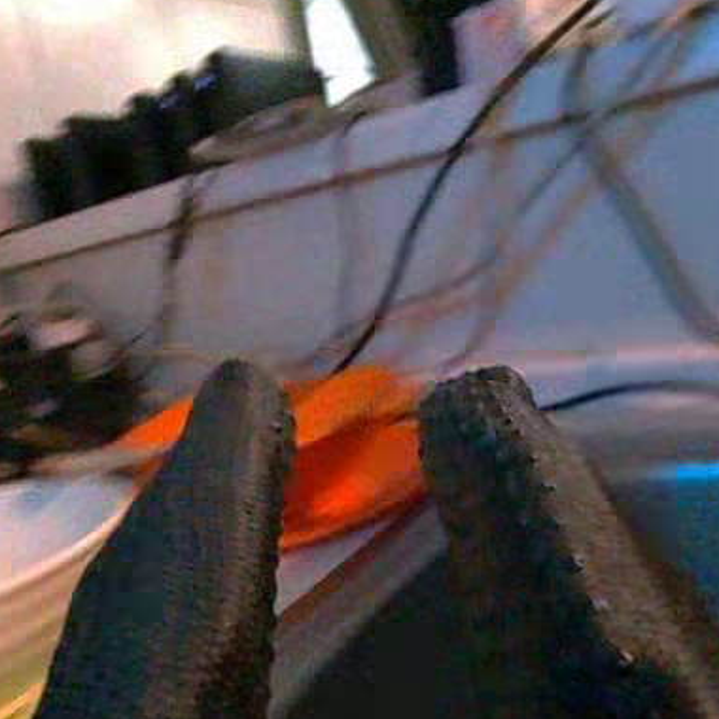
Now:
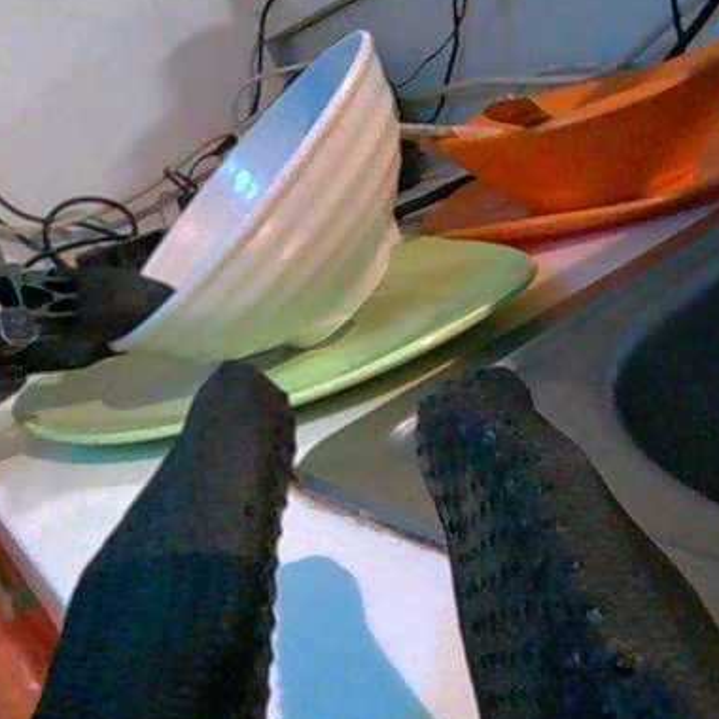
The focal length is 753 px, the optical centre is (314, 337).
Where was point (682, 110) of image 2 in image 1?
[340, 449]
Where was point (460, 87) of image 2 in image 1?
[172, 354]
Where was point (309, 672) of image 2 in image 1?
out of view
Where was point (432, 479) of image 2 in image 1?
on the gripper
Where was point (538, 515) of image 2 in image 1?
on the gripper
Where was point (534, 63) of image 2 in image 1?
[238, 342]
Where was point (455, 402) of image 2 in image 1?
on the gripper
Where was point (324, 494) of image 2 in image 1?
out of view
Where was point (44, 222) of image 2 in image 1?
out of view
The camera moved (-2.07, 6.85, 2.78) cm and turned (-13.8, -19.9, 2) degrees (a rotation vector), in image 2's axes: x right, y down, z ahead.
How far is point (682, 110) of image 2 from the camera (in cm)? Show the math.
In image 1: (340, 449)
Lens distortion: small
Without the rotation = (340, 449) rotated by (13.8, 19.9, -2) degrees = (617, 260)
Disparity in y = 260 − 110 = 150 px
Pixels from centre = 260 − 337 = -77 px
Depth = (focal length × move down − pixels from centre × move ahead) / disparity = (753 × 6.85 − (-77) × 2.78) / 150 = (5158.05 − (-214.06)) / 150 = 5372.11 / 150 = 35.8 cm
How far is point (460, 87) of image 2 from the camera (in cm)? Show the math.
In image 1: (172, 354)
Lens distortion: small
Without the rotation = (172, 354) rotated by (13.8, 19.9, -2) degrees = (435, 169)
Disparity in y = 169 − 87 = 82 px
Pixels from centre = 169 − 337 = -168 px
Depth = (focal length × move down − pixels from centre × move ahead) / disparity = (753 × 6.85 − (-168) × 2.78) / 82 = (5158.05 − (-467.04)) / 82 = 5625.09 / 82 = 68.6 cm
